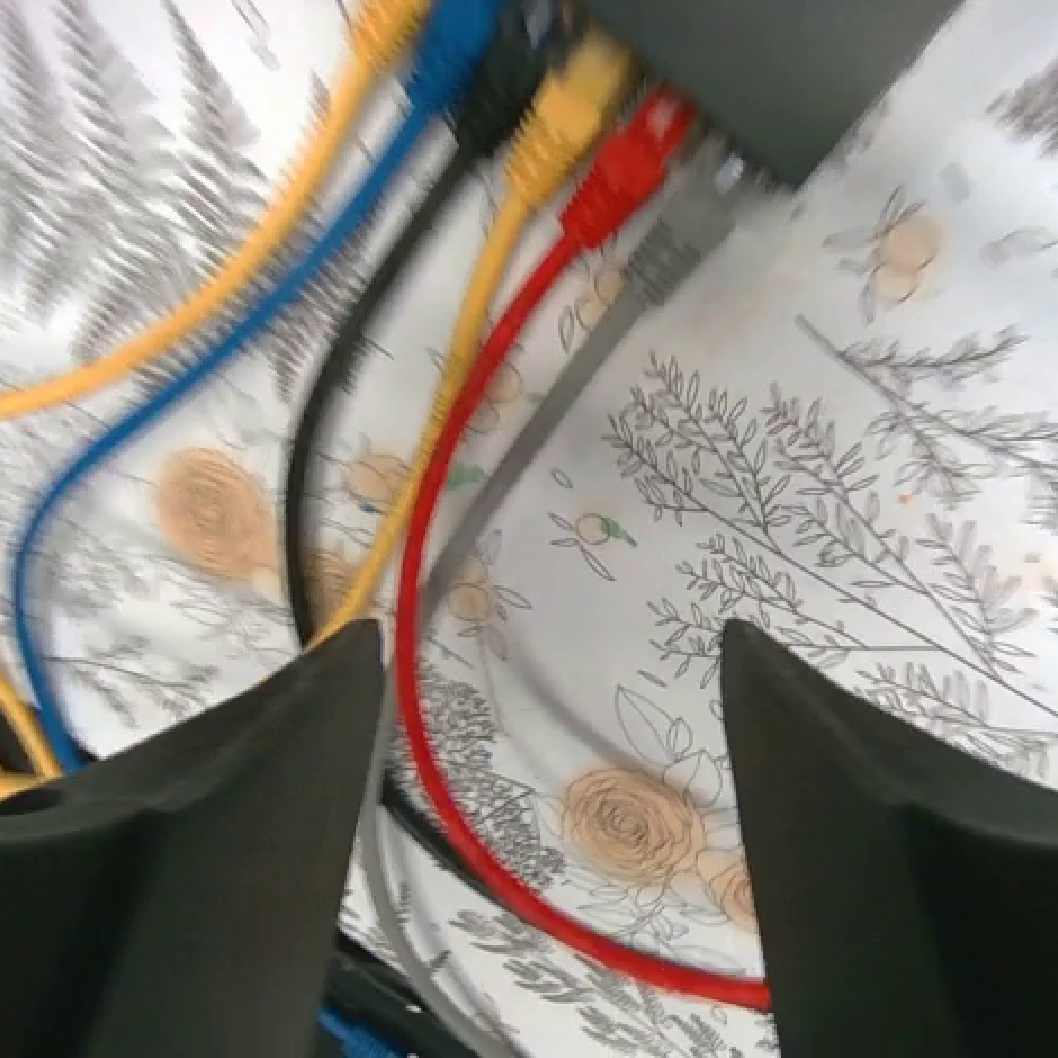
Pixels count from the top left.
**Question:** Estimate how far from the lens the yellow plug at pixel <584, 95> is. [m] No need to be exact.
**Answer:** 0.17 meters

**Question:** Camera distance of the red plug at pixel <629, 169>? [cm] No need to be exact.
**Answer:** 17 centimeters

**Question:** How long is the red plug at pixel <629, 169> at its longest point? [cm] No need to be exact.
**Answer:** 3 centimeters

